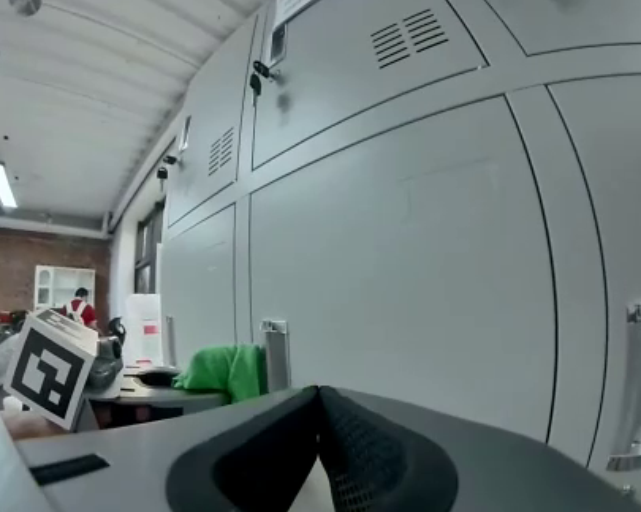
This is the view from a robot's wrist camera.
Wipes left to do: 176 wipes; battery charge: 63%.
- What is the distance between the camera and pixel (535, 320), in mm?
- ~107 mm
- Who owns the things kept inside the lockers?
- I can't tell from the photo who owns whatever is inside the lockers.
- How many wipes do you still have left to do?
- I have 176 wipes left to do.
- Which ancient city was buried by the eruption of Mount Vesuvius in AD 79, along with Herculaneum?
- Pompeii was buried by that eruption along with Herculaneum.
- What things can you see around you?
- I can see grey metal lockers with keys in their locks, a green cloth, a box with a black-and-white marker, a white shelf unit, a window and a person in red in the background.
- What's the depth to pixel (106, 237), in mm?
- ~3296 mm
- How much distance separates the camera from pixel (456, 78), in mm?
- ~149 mm
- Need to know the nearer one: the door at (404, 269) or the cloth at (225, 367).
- the door
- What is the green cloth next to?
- The green cloth is next to the grey metal lockers.
